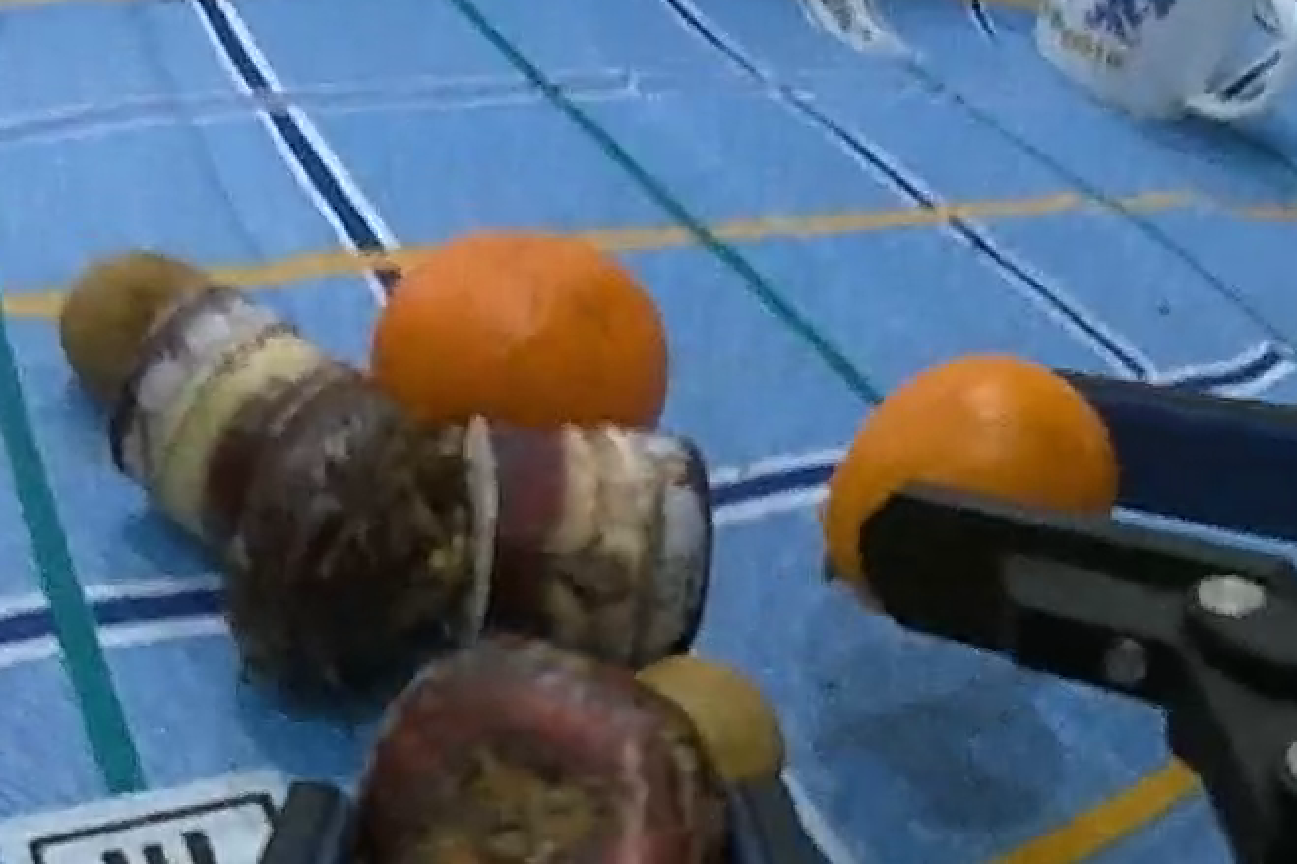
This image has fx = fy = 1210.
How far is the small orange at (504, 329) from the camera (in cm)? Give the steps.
Actual size ≈ 4.6 cm
Edge pixels: (376, 329), (664, 329)
Apparent size = 664 − 376 = 288 px
Distance = focal length × actual size ÷ apparent size = 1210 × 4.6 ÷ 288 = 19.3 cm
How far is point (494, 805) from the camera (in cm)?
11.0
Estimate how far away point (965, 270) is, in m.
0.278
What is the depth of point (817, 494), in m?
0.207
